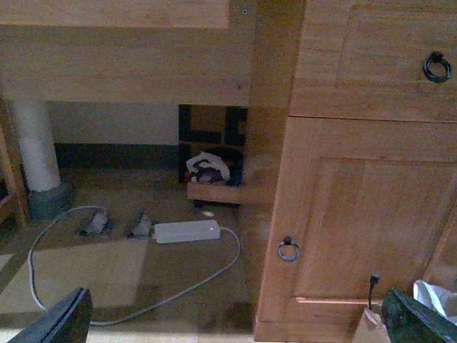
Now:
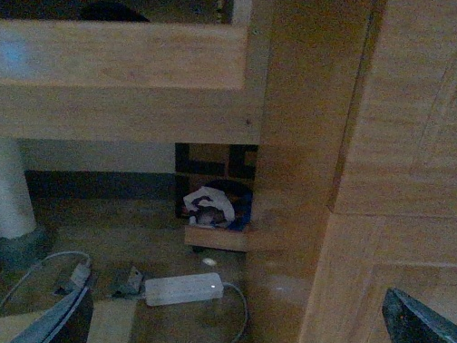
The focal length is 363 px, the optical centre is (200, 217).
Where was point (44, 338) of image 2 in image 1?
on the gripper
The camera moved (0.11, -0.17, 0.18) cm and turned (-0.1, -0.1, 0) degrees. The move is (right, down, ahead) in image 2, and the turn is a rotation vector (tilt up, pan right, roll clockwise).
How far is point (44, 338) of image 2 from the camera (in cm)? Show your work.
Match in image 1: it moves with the camera, so can't triangulate
Depth by eye: about 7.6 cm
